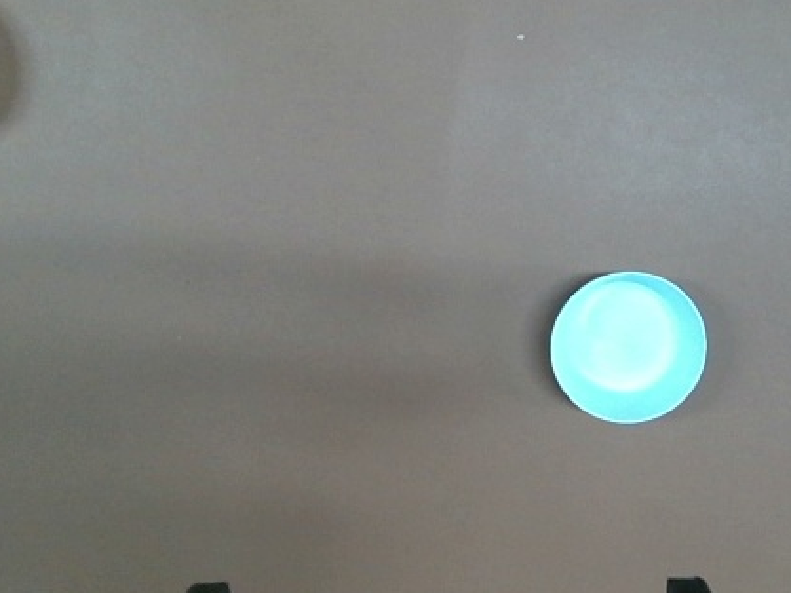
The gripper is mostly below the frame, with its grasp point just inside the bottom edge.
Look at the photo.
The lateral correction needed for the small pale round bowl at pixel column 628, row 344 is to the right.
